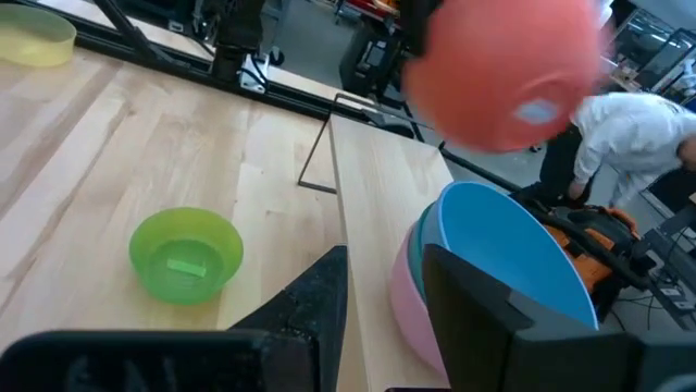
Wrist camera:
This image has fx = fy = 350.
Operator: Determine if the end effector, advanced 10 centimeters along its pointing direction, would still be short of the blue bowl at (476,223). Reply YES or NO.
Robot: YES
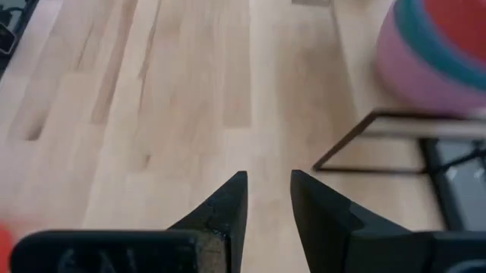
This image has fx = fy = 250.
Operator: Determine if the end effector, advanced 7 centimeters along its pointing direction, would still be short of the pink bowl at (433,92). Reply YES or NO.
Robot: YES
